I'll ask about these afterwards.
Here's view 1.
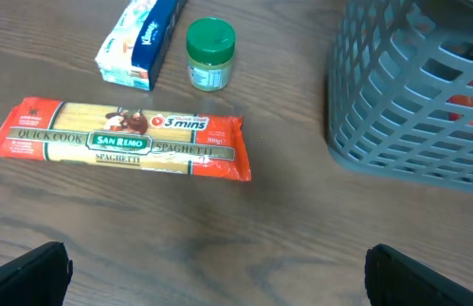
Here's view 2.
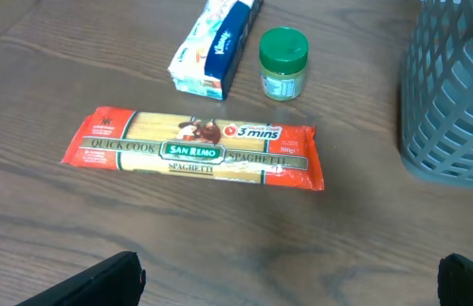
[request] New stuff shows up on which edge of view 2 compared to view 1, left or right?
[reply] left
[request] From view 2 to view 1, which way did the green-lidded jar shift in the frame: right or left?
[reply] left
